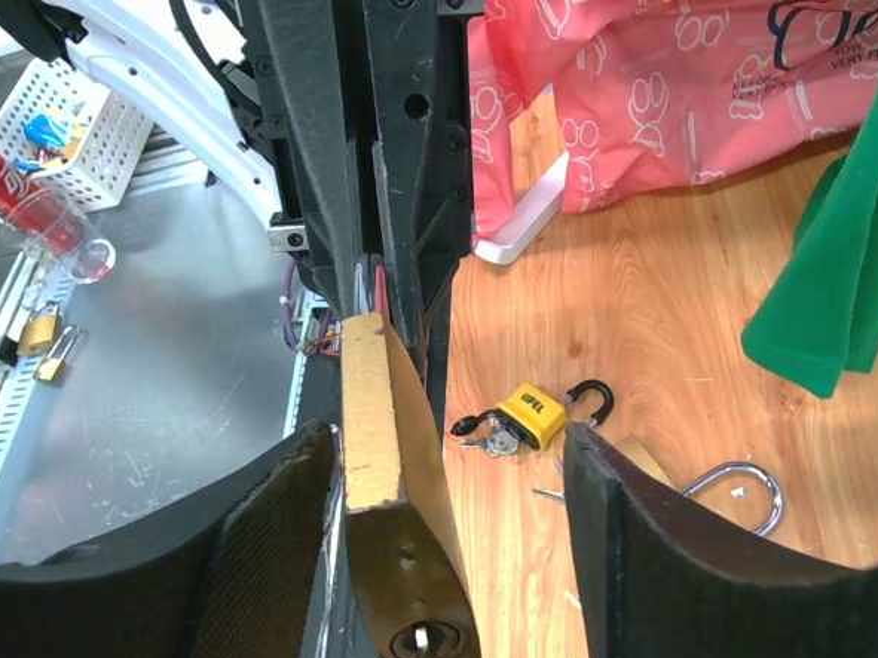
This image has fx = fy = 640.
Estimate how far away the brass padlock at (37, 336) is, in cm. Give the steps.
True size: about 7.1 cm
Endpoints: (26, 355), (58, 304)
Apparent size = sqrt((58 - 26)^2 + (355 - 304)^2) = 60 px
Depth = focal length * true size / apparent size = 640 * 7.1 / 60 = 75.7 cm
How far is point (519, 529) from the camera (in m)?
0.483
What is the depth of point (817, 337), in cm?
32.5
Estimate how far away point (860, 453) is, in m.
0.444
